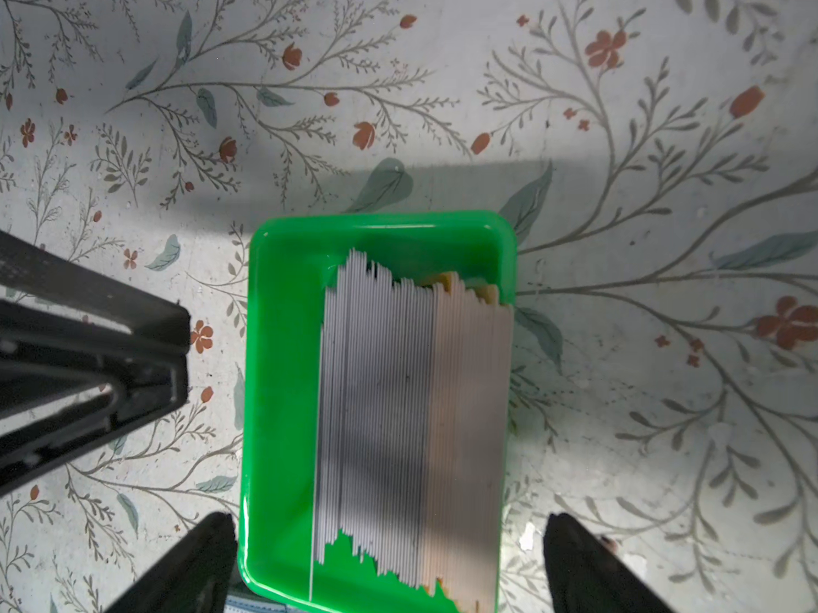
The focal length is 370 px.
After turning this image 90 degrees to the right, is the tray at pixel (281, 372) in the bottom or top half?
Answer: top
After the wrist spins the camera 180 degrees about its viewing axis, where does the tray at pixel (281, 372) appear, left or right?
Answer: right
